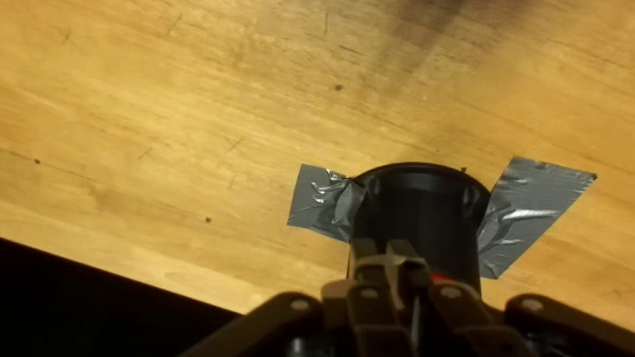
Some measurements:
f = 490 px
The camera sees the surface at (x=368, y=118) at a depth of 281 millimeters.
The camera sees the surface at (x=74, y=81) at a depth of 291 millimeters.
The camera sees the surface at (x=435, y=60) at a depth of 248 millimeters.
